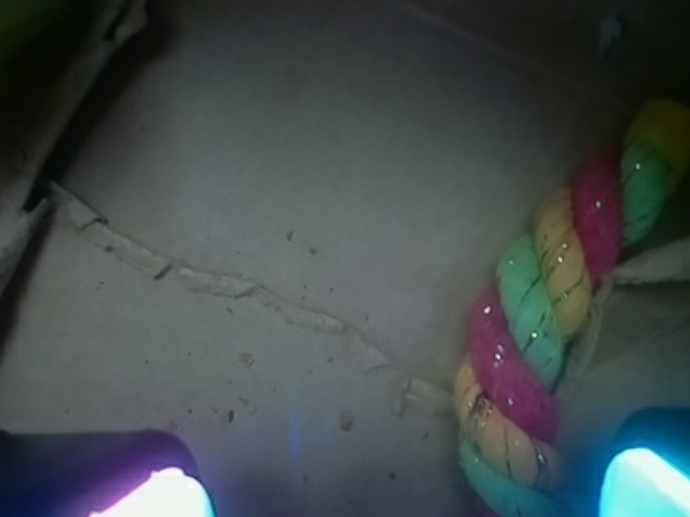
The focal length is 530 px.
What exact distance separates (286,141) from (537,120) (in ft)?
0.16

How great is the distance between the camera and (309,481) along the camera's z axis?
0.339 feet

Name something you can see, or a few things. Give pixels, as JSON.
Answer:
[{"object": "multicolored rope", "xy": [542, 367]}]

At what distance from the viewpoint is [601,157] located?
0.305 ft

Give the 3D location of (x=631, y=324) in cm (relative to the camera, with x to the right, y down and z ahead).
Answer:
(5.4, 1.2, 9.5)

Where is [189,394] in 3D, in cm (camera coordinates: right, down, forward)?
(-3.1, 2.7, 10.4)

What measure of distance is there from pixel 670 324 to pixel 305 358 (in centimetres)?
7.1

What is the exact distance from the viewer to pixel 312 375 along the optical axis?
4.11 inches

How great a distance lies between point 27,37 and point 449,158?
81mm

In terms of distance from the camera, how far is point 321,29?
105 mm

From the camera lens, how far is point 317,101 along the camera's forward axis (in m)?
0.11

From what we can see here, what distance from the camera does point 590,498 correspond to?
8.9cm

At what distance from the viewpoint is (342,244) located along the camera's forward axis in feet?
0.34

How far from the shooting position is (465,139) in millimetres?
103

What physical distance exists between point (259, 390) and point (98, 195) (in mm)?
50
